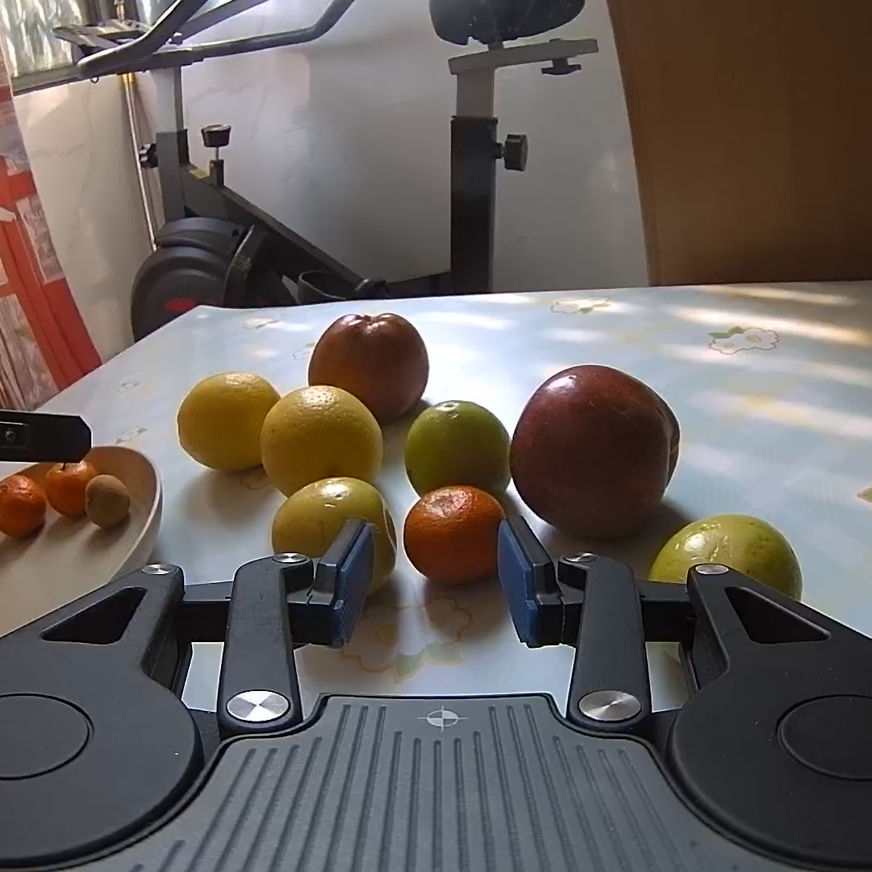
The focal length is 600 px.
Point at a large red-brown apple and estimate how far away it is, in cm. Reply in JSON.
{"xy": [593, 440], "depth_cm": 19.8}
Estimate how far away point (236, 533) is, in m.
0.276
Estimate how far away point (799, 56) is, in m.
0.345
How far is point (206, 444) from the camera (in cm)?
30.7
